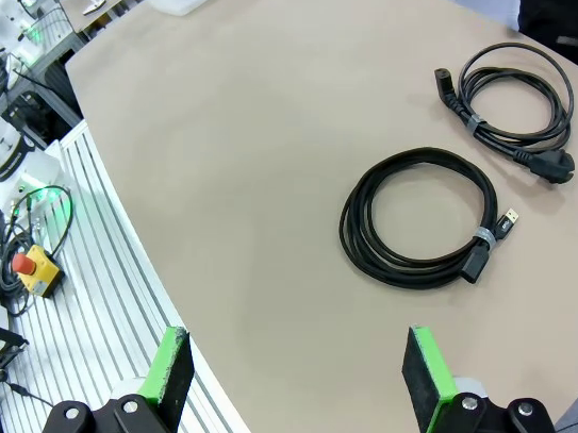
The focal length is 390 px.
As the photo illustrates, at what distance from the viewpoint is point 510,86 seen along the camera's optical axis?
40.9cm

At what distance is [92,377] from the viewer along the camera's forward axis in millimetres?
556

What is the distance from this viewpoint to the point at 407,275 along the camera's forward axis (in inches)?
13.09

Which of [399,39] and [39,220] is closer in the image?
[399,39]

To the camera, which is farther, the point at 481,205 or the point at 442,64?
the point at 442,64

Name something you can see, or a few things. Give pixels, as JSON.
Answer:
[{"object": "banded cable", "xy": [418, 218]}]

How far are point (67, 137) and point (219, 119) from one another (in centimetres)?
67.1

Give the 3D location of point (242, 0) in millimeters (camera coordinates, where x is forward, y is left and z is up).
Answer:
(699, 94, 442)

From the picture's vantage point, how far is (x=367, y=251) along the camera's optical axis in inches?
14.04

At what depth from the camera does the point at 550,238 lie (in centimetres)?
31.3

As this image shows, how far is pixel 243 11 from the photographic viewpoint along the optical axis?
0.671 m

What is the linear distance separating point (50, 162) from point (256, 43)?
61.2cm

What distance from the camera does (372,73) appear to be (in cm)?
48.3

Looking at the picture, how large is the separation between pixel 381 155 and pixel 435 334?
0.201 meters

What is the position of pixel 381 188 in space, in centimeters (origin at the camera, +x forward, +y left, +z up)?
(39.5, -9.7, 2.9)

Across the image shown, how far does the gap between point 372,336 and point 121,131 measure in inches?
20.13

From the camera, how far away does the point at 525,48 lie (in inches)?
16.28

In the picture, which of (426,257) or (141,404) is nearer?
(141,404)
